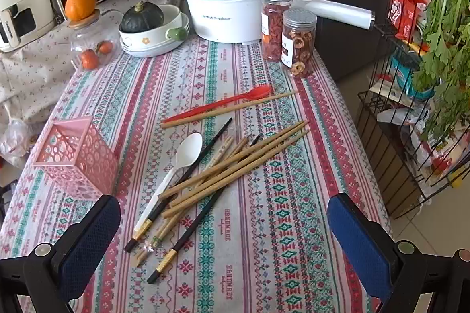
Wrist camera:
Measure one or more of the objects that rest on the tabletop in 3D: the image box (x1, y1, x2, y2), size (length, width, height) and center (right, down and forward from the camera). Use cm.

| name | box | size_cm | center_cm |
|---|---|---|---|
| wooden chopstick | [162, 130, 309, 217] | [21.5, 1.7, 1.5] | [0.5, 2.5, 32.0] |

